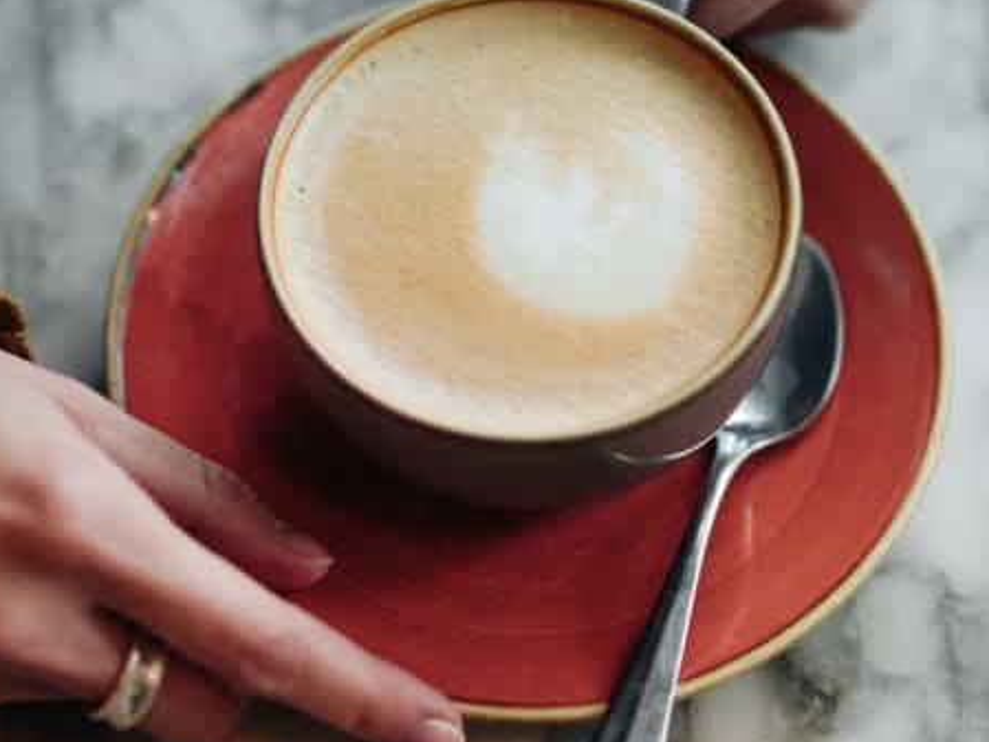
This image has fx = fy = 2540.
How far back from the lens is the brown ceramic mug?
(A) 1265 millimeters
(B) 2079 millimeters
(C) 769 millimeters
(D) 468 millimeters
Answer:
(D) 468 millimeters
Would you say the metal spoon lies more than 800 millimeters from where the camera is?
(A) No
(B) Yes
Answer:
(A) No
How far is it from the brown ceramic mug located at (531, 238) over to the metal spoon located at (664, 639)?
(A) 77 millimeters
(B) 357 millimeters
(C) 166 millimeters
(D) 769 millimeters
Answer:
(A) 77 millimeters
What is the depth value of the red saucer?
(A) 473 millimeters
(B) 2143 millimeters
(C) 1007 millimeters
Answer:
(A) 473 millimeters
